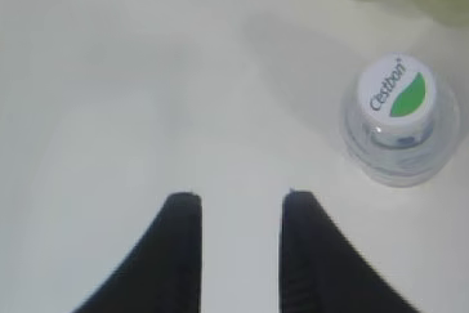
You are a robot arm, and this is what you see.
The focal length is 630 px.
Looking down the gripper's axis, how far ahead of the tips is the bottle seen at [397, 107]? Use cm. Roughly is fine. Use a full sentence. The bottle seen at [397, 107] lies ahead of the gripper tips, along the gripper axis, by 13 cm.
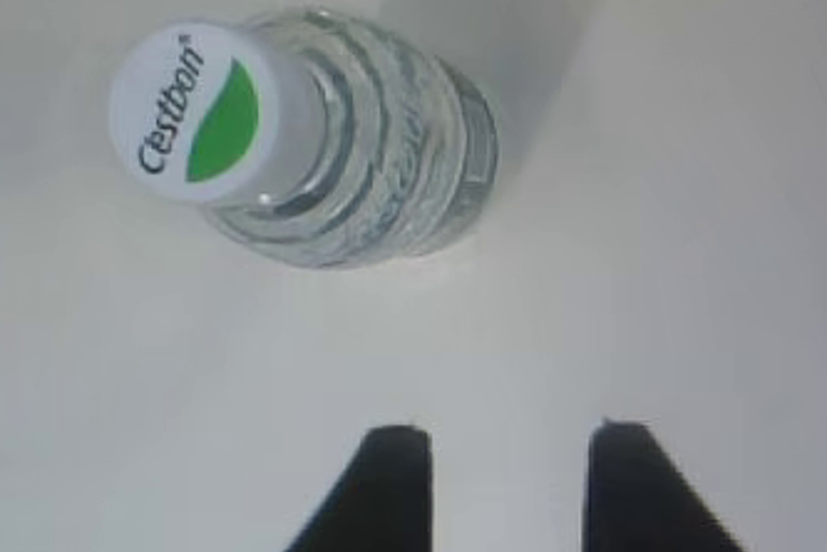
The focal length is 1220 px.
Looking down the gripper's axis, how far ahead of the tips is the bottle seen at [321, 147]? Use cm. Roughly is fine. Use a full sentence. The bottle seen at [321, 147] lies ahead of the gripper tips, along the gripper axis, by 11 cm.
